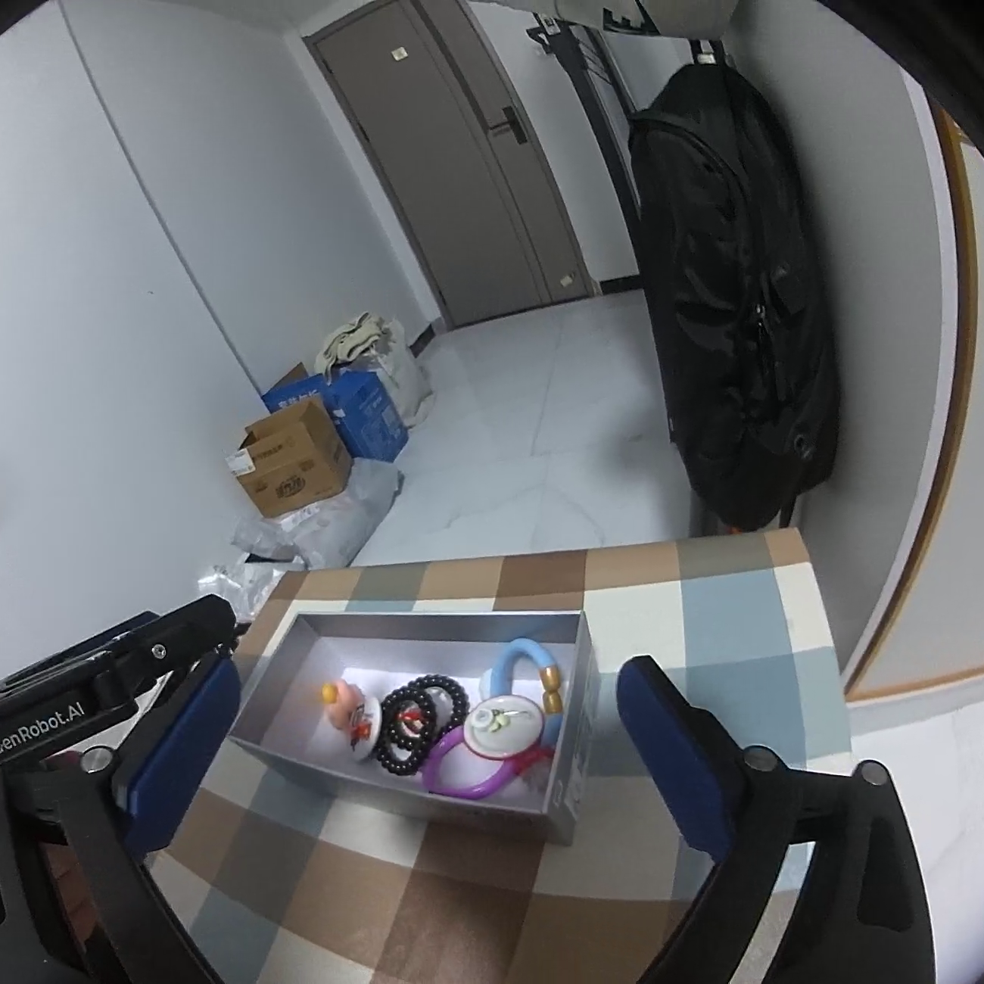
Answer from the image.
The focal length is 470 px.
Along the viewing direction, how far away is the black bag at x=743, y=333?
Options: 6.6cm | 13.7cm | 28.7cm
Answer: 28.7cm
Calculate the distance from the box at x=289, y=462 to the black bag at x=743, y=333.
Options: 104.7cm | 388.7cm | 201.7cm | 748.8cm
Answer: 104.7cm
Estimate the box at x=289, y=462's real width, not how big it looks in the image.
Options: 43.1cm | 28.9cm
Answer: 28.9cm
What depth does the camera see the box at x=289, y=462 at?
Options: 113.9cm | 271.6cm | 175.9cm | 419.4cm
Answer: 113.9cm
